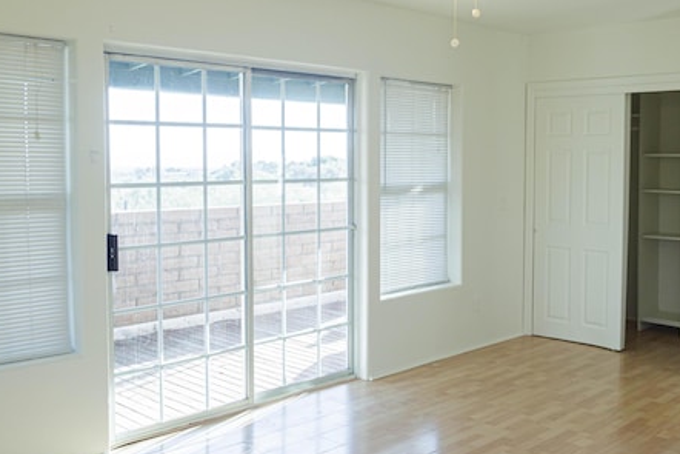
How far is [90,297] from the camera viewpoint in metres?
3.58

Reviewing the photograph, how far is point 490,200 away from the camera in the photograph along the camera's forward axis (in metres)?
5.83

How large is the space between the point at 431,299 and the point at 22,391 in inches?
116

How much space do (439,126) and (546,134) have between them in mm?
1093

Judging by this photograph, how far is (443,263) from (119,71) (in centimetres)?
295

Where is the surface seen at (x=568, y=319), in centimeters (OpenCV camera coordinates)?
(191, 77, 601)

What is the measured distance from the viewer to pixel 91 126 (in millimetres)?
3511

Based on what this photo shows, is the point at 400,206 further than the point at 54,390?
Yes

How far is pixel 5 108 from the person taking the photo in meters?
3.30

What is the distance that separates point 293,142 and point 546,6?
1993mm

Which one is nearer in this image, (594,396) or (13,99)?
(13,99)

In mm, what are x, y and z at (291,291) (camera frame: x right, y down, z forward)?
(-311, 414, 4649)

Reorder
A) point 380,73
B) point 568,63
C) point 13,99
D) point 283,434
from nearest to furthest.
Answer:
point 13,99
point 283,434
point 380,73
point 568,63

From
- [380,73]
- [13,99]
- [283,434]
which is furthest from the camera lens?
[380,73]

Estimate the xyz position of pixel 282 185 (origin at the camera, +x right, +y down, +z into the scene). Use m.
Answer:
(-0.36, -0.26, 4.53)

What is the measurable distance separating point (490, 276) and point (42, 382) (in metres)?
3.61

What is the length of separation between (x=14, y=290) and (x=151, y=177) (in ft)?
2.94

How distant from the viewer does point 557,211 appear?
5.99 m

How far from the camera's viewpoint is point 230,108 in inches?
165

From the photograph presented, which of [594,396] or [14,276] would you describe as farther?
[594,396]

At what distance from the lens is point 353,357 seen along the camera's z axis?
5037mm

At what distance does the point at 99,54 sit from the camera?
3523 mm

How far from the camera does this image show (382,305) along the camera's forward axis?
198 inches
